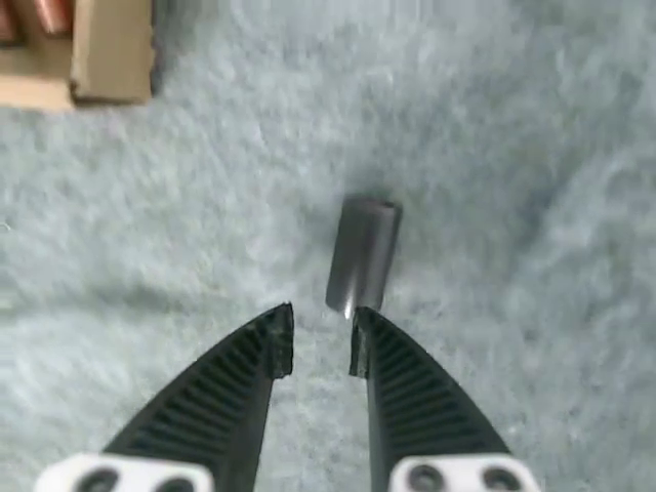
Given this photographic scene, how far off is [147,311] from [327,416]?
73 mm

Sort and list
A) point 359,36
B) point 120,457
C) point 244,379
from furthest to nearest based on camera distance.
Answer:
1. point 359,36
2. point 244,379
3. point 120,457

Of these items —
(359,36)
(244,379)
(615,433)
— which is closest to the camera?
(244,379)

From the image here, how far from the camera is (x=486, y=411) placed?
0.162 m

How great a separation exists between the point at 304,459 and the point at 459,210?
0.106 meters

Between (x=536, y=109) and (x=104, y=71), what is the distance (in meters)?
0.116

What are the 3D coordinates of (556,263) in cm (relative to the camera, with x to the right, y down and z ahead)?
(7.0, 0.6, 14.8)

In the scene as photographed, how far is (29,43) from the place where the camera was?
0.133 meters

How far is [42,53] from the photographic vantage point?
0.135 meters

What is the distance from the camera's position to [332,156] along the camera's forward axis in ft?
0.468

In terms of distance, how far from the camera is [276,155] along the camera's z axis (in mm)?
143

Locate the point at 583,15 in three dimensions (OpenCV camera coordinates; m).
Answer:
(0.069, -0.064, 0.129)

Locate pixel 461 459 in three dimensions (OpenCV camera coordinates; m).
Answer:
(0.021, 0.036, 0.078)

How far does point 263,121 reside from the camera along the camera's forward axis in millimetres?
141

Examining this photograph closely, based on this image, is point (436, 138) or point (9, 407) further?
point (9, 407)

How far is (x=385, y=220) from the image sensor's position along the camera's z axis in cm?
13.9

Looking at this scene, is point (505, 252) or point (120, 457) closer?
point (120, 457)

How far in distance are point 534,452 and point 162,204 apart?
0.506 ft

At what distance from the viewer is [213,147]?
0.143m

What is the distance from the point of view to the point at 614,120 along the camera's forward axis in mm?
136

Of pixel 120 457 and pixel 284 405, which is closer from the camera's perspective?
pixel 120 457

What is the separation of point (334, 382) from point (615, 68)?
13.1cm

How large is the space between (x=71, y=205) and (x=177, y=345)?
0.190ft
